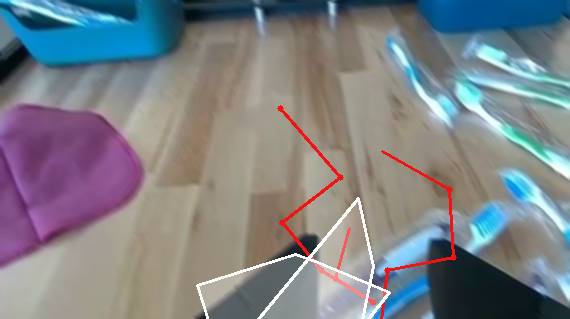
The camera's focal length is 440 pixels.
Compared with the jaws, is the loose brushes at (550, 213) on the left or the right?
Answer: Right.
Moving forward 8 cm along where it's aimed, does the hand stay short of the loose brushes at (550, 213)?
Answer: Yes.
